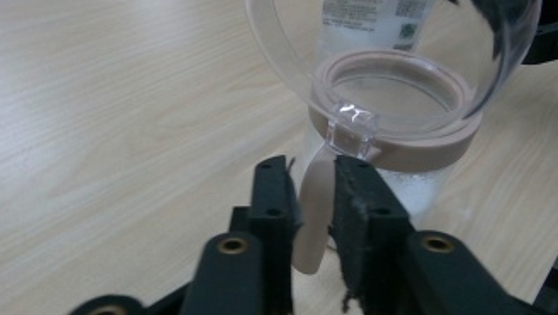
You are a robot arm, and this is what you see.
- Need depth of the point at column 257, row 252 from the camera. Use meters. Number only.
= 0.070
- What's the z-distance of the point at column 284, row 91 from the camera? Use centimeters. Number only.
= 32.7
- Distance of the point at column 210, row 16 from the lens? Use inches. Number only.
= 16.6
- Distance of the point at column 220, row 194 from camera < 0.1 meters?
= No
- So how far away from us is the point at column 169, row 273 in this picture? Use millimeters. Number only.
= 203
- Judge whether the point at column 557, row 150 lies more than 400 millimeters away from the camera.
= No
